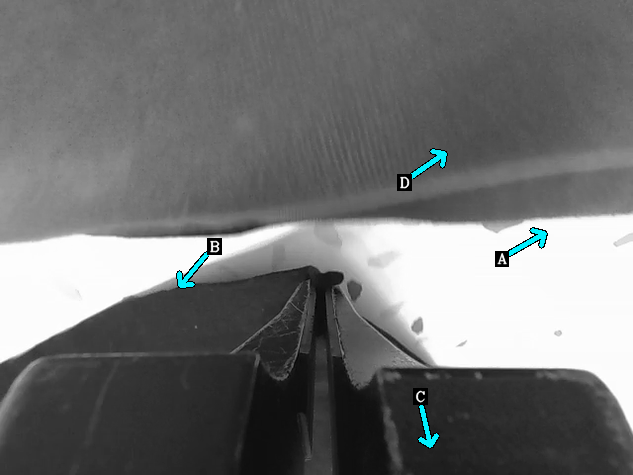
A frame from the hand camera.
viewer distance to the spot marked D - 14 cm
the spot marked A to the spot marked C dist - 17 cm
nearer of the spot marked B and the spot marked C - the spot marked C
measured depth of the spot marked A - 17 cm
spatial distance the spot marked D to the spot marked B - 14 cm
